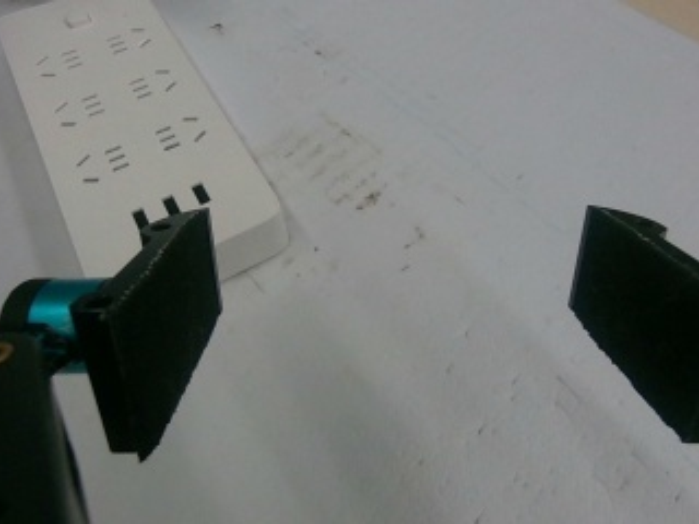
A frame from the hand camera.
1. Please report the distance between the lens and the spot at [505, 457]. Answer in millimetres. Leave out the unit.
182
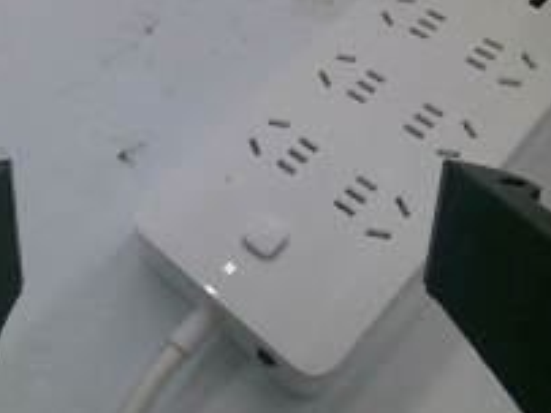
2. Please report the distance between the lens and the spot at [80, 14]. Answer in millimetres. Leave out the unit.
293
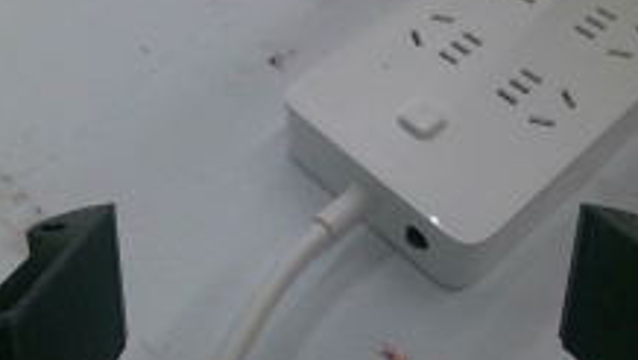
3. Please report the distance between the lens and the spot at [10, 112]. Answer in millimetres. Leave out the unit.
258
